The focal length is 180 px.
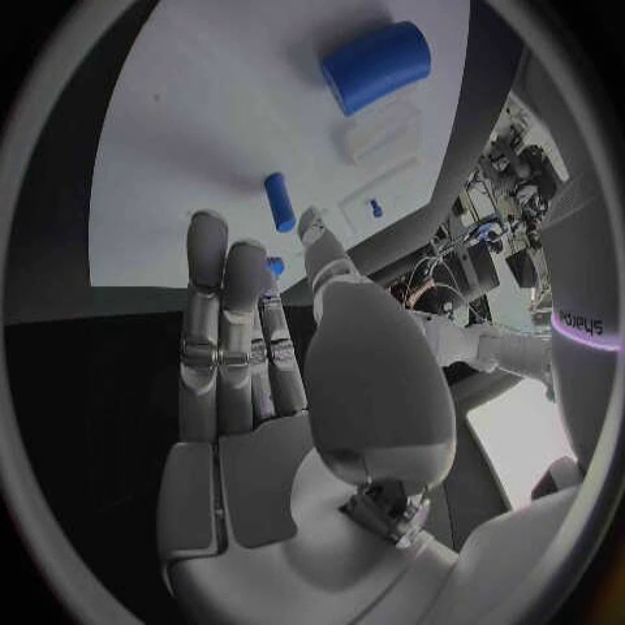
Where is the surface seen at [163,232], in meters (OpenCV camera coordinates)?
(-0.137, -0.061, 0.125)

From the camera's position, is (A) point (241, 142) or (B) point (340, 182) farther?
(B) point (340, 182)

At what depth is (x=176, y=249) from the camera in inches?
6.12

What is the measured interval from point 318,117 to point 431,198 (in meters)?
0.305

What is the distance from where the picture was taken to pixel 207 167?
0.323ft

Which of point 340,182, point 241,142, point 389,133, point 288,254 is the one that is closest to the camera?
point 241,142

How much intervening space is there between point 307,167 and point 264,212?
60 mm

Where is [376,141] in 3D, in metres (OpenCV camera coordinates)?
(0.066, -0.132, 0.129)

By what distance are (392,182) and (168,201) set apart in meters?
0.249

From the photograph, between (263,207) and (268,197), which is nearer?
(268,197)

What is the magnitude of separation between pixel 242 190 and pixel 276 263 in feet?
0.441

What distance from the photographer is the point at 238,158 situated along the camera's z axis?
10.6 cm

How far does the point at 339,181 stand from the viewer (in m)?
0.172

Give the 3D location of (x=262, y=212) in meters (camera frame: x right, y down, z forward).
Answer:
(-0.049, -0.085, 0.171)

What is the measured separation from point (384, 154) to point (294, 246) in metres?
0.169

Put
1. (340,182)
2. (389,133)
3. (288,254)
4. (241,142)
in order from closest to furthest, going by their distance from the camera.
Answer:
(241,142) < (389,133) < (340,182) < (288,254)

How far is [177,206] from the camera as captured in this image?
4.37 inches

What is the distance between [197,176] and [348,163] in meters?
0.139

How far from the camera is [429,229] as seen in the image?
0.448 m

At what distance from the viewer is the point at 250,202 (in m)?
0.149

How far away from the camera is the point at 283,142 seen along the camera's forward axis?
11.1cm

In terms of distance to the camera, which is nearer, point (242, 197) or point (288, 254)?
point (242, 197)

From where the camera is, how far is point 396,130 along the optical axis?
0.120 metres
